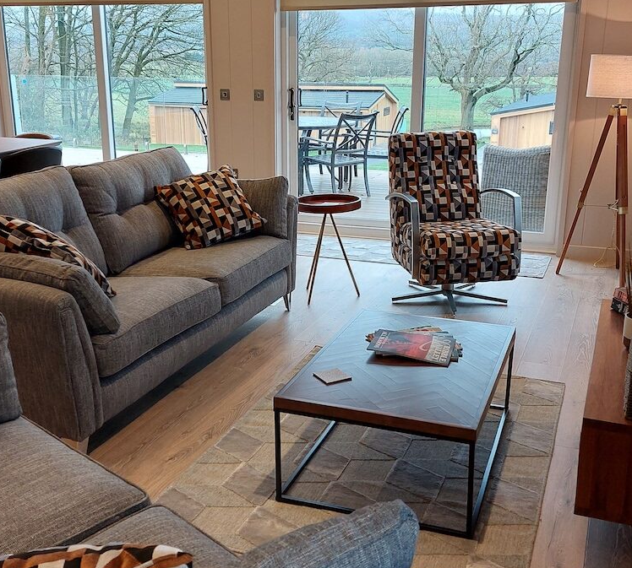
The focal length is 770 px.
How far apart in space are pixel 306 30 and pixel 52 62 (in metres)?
2.34

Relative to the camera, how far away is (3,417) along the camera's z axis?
6.70 feet

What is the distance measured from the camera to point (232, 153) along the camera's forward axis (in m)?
6.15

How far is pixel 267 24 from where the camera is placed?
18.9 feet

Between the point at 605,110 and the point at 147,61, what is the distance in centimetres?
358

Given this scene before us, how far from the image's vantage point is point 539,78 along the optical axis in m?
5.41

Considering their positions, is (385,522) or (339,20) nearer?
(385,522)

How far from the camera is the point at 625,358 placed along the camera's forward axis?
8.60 ft

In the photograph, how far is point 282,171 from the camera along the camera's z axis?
20.2 feet

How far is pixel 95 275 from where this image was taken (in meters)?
2.97

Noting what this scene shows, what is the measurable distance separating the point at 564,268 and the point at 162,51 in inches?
141

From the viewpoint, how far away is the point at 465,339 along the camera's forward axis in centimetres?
295

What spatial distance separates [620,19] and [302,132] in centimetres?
239

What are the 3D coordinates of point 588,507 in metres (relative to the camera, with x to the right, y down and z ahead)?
(0.77, 0.63, 2.21)

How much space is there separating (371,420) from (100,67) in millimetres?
5059

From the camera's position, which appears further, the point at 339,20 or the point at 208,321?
the point at 339,20

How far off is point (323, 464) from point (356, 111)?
12.2 feet

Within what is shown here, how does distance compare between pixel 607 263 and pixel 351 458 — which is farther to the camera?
pixel 607 263

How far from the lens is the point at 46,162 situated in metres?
5.44

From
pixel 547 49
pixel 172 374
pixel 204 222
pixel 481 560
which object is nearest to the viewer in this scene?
pixel 481 560

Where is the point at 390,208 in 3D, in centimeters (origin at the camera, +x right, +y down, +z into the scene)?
(43, -44, 449)

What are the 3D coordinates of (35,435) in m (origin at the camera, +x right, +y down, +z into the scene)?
(-0.73, 0.40, 2.00)

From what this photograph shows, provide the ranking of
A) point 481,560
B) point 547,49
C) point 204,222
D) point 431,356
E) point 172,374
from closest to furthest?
point 481,560, point 431,356, point 172,374, point 204,222, point 547,49
